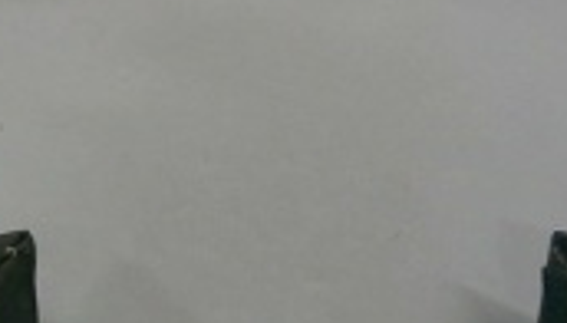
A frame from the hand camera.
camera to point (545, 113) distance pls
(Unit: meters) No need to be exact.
Looks like 0.15 meters.
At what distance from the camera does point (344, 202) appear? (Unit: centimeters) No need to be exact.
The camera is 13 centimeters from point (344, 202).
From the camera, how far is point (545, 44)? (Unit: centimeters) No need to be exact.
About 16 centimeters.
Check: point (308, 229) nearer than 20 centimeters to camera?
Yes.
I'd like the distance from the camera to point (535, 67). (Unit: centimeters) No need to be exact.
I'd estimate 16 centimeters.
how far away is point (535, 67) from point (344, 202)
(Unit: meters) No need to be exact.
That's roughly 0.05 meters.
